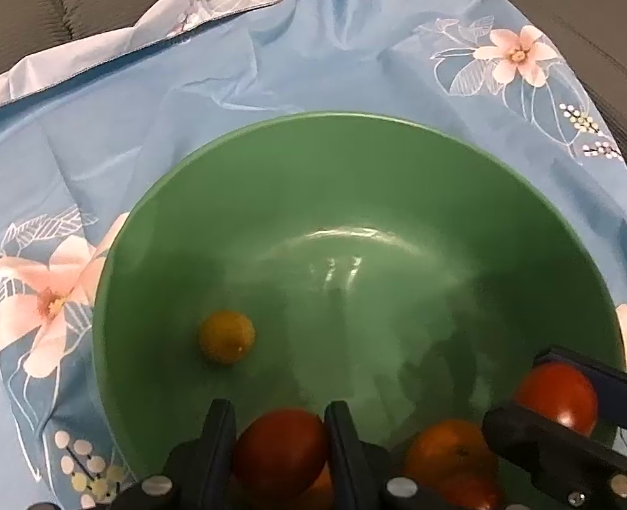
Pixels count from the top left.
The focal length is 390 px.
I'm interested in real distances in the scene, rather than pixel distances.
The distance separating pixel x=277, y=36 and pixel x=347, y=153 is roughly 29.5 centimetres.
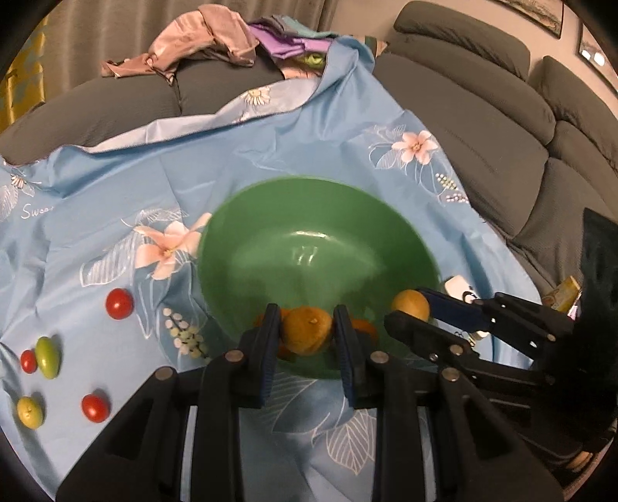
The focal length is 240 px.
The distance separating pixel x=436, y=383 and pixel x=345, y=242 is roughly 22.9 centimetres.
